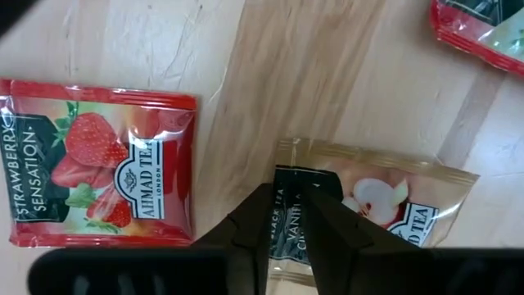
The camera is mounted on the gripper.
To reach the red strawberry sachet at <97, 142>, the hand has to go left.
